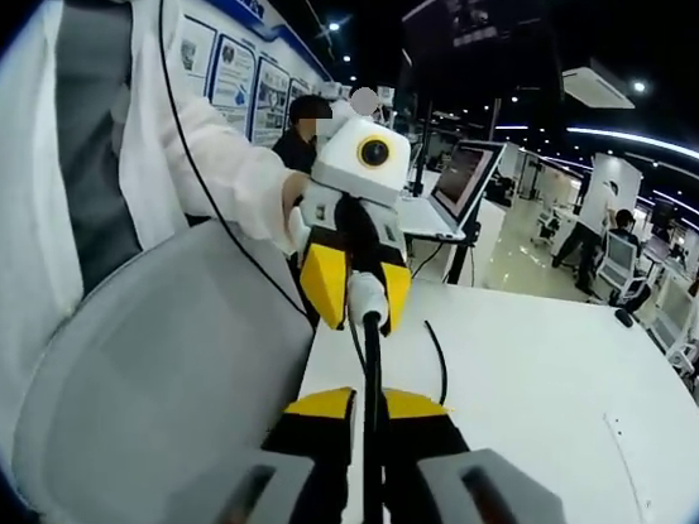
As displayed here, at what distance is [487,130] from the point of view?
1.901ft

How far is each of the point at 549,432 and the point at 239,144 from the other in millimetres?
611

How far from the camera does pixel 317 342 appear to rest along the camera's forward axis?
0.436 m

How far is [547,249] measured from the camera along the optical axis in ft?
10.611

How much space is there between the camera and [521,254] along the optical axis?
3084 millimetres

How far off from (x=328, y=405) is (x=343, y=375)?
31.3cm

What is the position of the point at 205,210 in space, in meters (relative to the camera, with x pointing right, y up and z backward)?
(-0.178, 0.064, -0.289)

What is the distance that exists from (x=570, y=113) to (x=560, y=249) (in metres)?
2.478

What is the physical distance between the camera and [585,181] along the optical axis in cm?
343.3

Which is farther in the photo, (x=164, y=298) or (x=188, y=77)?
(x=188, y=77)

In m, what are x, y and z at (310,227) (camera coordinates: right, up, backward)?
(-0.026, 0.023, -0.174)

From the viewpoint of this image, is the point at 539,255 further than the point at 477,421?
Yes

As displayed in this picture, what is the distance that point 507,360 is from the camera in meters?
0.422

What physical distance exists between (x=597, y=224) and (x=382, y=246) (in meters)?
3.471

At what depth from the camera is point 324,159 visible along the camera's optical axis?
0.677 ft

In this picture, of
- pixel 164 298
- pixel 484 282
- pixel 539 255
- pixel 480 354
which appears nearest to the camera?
pixel 164 298

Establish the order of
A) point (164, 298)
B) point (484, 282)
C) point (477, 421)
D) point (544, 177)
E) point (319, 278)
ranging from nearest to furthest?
point (319, 278), point (164, 298), point (477, 421), point (484, 282), point (544, 177)

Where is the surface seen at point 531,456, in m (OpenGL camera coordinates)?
(0.254, -0.279, -0.234)

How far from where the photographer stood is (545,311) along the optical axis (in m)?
0.589

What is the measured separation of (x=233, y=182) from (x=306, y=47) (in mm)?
3388

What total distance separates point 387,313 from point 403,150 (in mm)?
143

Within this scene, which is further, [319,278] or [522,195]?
[522,195]

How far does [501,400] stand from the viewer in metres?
0.336
